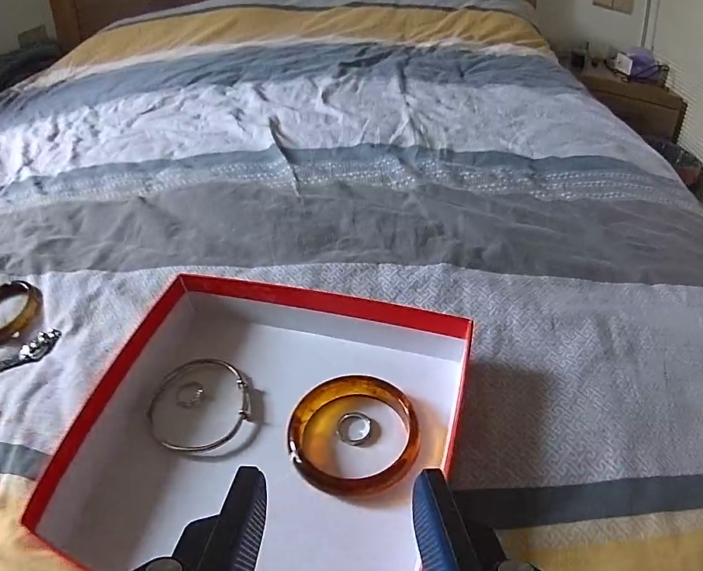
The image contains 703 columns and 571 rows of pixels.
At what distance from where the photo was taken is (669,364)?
0.288 m

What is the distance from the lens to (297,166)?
53.4cm

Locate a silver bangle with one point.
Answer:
(205, 417)

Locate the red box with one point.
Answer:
[449, 366]

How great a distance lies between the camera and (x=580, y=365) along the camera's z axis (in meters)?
0.290

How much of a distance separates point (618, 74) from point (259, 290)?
5.423ft

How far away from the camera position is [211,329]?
1.083 ft

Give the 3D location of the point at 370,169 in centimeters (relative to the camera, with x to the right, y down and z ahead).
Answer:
(2.1, -12.9, 51.9)

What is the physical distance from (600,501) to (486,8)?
137.0 cm

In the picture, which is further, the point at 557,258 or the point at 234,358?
the point at 557,258

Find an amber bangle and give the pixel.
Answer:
(354, 436)

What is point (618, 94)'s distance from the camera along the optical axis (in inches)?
51.27

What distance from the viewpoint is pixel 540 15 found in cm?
150.1

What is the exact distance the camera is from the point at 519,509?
0.221m

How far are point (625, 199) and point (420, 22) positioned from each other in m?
0.946

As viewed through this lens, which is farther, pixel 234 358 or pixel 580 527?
pixel 234 358

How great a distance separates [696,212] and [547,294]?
0.314 meters

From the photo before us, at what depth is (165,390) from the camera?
11.54 inches

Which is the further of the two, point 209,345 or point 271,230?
point 271,230

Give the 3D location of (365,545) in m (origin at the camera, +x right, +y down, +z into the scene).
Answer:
(0.008, 0.130, 0.215)
